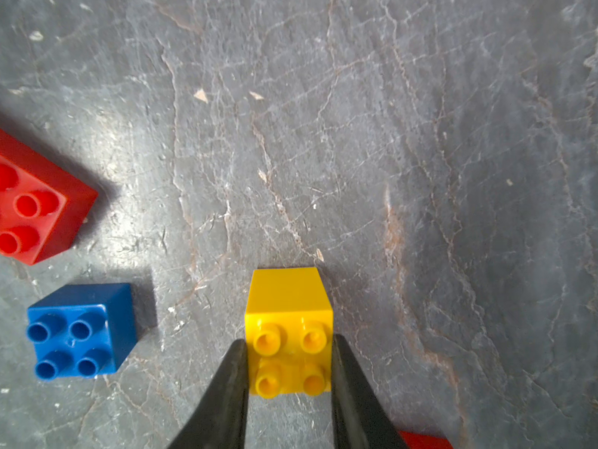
1. Using depth, how far is the spot at pixel column 404, row 58 from the spot at pixel column 336, row 298?
11.2cm
2. Tell me if the spot at pixel column 404, row 58 is beyond 8cm from the camera.
yes
3. What's the z-distance of the spot at pixel column 294, row 432 from the camera?
15.0cm
